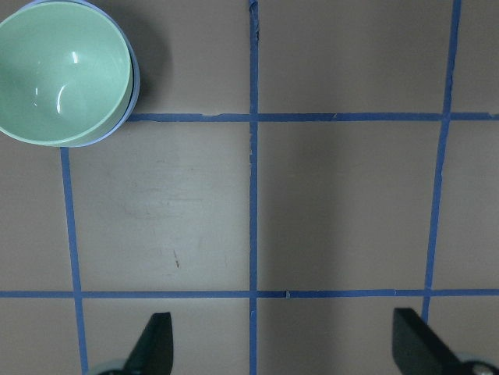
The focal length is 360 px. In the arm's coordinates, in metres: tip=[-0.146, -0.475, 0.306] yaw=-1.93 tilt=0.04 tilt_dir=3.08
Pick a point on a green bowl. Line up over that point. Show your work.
Green bowl: at (66, 74)
Going straight down, the gripper lands at: (260, 196)
Gap right in the image ≈ -0.229 m
Gap up in the image ≈ 0.154 m
Image right, in the arm's axes = (cos(yaw), sin(yaw)) = (cos(-1.93), sin(-1.93)) = (-0.352, -0.936)
Image up, in the arm's axes = (-sin(yaw), cos(yaw)) = (0.936, -0.352)
Move = gap right · image right + gap up · image up = -0.229 · (-0.352, -0.936) + 0.154 · (0.936, -0.352) = (0.225, 0.160) m
Target = tip + move = (-0.146, -0.475) + (0.225, 0.160) = (0.079, -0.315) m
Length of the move = √(0.225² + 0.160²) = 0.276 m
Lined up to begin with (within 0.02 m)? 0.276 ≥ 0.02, so no
